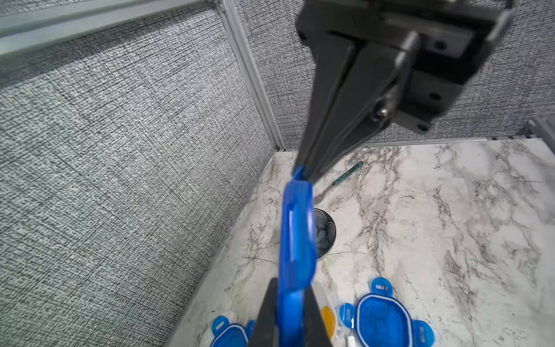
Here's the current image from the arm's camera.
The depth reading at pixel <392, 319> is 29.8 cm.
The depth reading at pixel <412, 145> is 53.5 cm.
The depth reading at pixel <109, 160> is 33.2 cm.
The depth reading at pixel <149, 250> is 38.9 cm.
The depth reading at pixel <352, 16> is 9.8 cm.
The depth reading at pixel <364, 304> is 32.0 cm.
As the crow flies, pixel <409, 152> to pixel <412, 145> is 2.8 cm.
